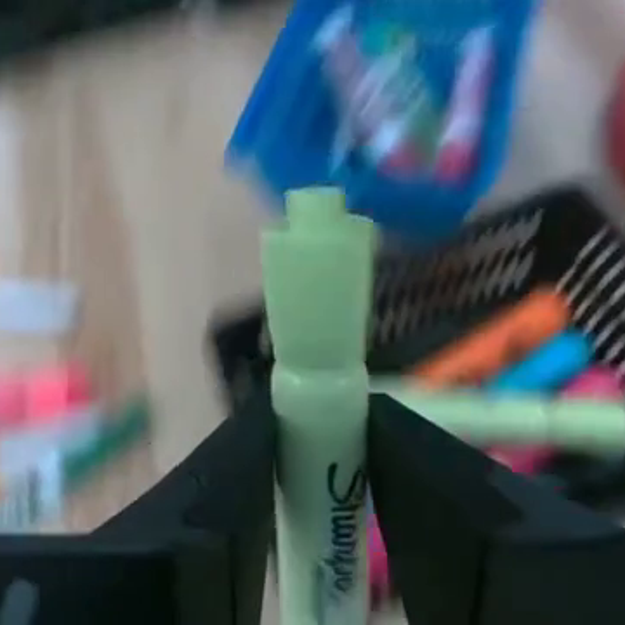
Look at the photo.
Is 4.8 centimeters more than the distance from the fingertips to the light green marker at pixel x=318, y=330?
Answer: yep
